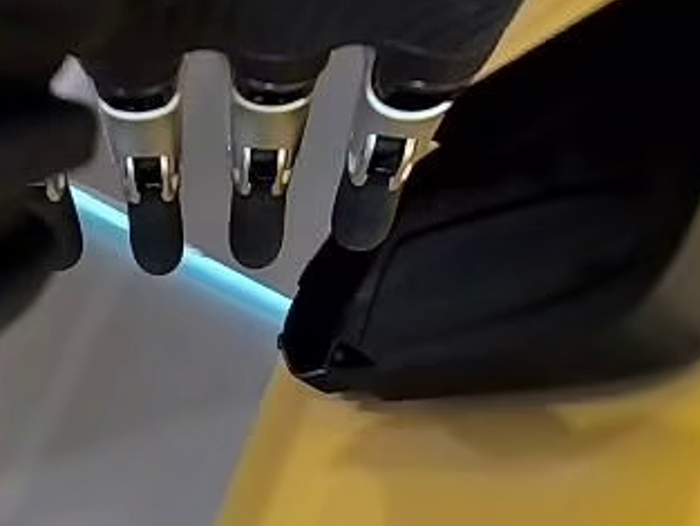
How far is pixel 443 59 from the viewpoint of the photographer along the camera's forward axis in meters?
0.107

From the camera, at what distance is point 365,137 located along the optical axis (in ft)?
0.499

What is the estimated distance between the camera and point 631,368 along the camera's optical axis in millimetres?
303

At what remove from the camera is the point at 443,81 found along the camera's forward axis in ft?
0.388

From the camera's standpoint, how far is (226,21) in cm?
8.8

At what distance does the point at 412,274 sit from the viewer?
0.497 metres

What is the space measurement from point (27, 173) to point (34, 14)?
1.2 centimetres

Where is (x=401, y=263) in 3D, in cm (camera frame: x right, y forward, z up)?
(3.5, 51.5, -0.1)

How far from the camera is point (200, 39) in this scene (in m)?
0.092

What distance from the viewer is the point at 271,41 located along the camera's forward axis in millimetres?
93

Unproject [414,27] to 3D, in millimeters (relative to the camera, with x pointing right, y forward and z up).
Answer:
(7, 96, 29)

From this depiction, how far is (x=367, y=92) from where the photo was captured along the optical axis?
0.450 feet

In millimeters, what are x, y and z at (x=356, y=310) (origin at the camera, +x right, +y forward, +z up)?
(5, 532, -35)

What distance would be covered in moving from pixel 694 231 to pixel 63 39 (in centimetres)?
25.6
